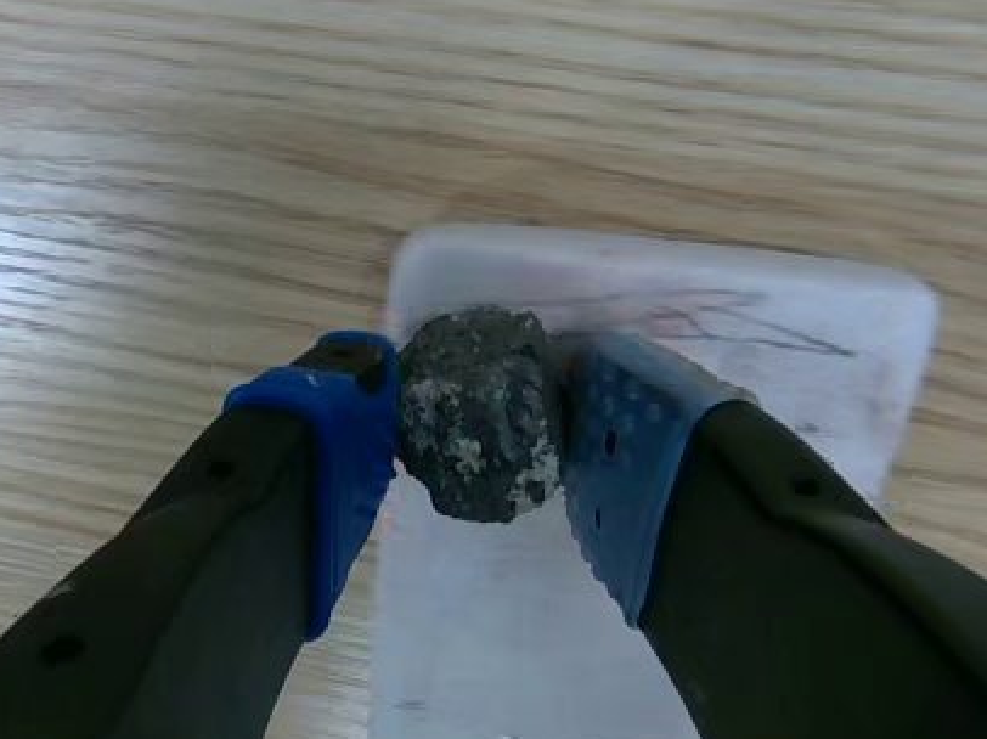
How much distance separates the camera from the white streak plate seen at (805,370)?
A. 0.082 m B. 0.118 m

B

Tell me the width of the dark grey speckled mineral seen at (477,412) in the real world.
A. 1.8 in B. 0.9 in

B

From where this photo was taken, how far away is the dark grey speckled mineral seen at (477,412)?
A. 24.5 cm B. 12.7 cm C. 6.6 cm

B

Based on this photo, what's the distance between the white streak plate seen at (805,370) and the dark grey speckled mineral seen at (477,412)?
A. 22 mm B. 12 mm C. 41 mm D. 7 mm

C

